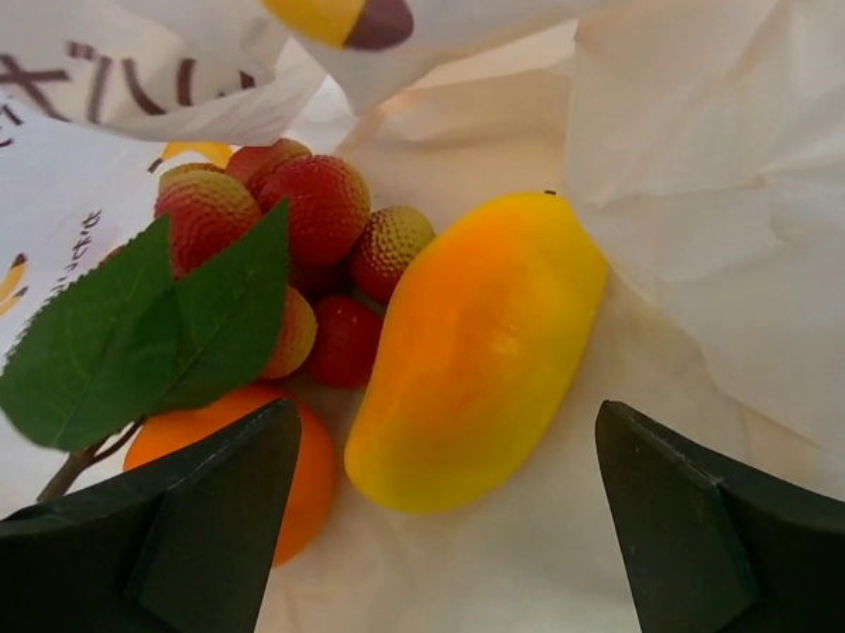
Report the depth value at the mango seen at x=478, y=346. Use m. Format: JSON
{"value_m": 0.16}
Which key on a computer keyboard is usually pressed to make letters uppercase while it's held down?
The Shift key
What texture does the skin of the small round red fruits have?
Bumpy, with tiny raised dots
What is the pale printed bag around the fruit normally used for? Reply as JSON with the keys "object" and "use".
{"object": "bag", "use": "holding and carrying things"}
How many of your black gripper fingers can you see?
Two
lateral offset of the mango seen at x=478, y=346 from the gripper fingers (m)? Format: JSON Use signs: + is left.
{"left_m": -0.01}
